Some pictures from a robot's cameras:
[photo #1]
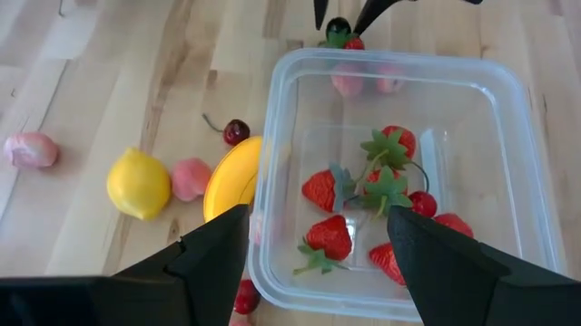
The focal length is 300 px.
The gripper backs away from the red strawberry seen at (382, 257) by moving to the left.
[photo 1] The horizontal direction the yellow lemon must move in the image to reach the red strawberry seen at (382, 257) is right.
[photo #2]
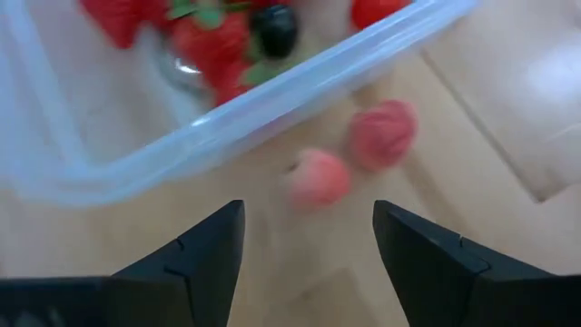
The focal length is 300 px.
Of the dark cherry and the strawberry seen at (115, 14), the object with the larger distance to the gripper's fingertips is the strawberry.
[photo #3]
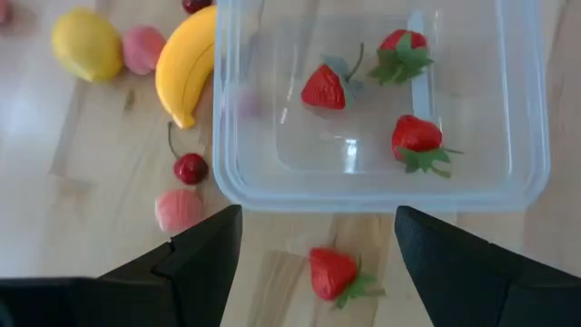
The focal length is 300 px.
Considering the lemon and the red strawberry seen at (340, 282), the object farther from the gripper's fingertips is the lemon.
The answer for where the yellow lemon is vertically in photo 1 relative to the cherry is down.
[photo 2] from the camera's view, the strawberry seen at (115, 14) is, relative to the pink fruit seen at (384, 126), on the left.
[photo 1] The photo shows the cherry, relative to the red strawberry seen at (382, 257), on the left.
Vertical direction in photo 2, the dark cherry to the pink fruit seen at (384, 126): down.
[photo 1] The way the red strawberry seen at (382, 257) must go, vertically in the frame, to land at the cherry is up.
